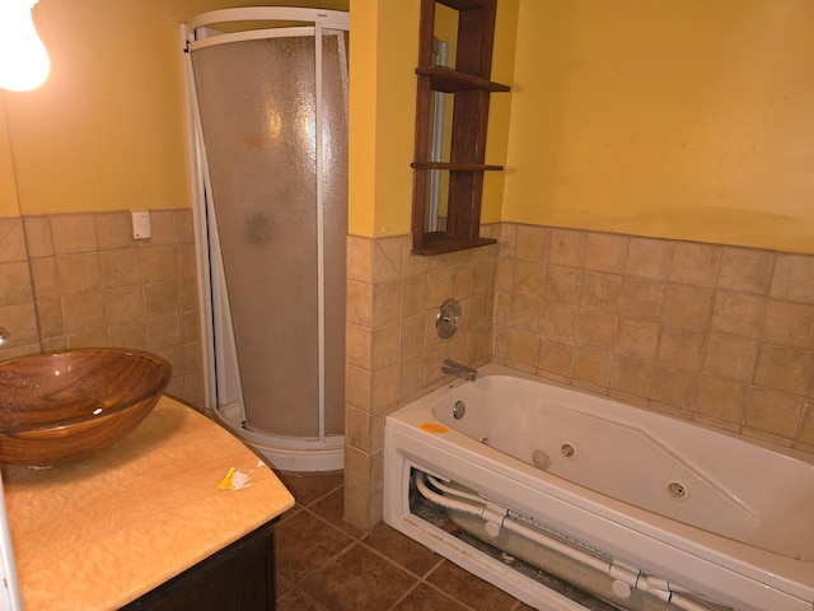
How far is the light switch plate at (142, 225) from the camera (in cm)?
220.5
